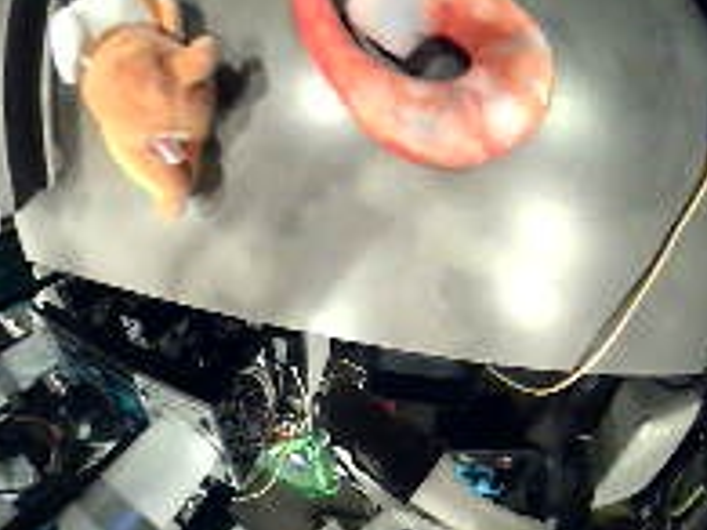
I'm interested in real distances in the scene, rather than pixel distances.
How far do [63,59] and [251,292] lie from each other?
0.245m

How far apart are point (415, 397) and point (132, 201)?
1092mm

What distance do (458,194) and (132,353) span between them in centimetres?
43.9

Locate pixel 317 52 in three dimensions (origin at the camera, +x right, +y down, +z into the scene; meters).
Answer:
(-0.013, -0.120, 0.131)

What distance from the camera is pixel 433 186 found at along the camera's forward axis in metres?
0.178

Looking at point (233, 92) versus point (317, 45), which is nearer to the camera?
point (317, 45)

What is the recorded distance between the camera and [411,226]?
0.191 metres

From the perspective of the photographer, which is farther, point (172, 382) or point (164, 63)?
point (172, 382)

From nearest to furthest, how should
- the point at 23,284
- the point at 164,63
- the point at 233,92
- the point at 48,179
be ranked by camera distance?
the point at 164,63, the point at 233,92, the point at 48,179, the point at 23,284

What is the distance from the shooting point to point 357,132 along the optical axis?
0.173 metres

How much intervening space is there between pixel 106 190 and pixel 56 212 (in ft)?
0.636

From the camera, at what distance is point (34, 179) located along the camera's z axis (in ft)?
0.583

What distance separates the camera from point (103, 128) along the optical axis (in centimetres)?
11.5

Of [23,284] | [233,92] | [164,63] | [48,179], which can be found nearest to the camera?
[164,63]

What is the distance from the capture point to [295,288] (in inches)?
9.00

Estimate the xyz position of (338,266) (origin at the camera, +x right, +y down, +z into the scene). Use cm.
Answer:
(-1.1, 0.1, 21.3)

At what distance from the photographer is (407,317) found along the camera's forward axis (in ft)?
0.713

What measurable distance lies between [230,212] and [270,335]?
54.6 cm

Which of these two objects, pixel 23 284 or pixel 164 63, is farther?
pixel 23 284

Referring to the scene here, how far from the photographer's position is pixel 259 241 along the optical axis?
218 mm

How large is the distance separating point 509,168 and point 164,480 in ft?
1.346

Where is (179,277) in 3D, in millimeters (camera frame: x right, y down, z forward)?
(-187, 13, 256)

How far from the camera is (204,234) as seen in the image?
0.227m
